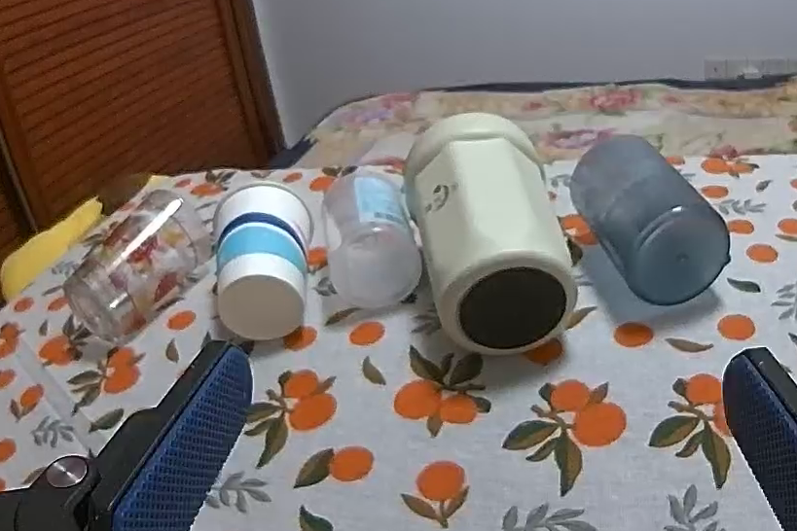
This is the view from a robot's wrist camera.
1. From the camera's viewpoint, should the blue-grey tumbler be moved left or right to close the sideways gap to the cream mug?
left
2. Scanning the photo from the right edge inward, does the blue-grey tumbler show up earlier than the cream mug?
yes
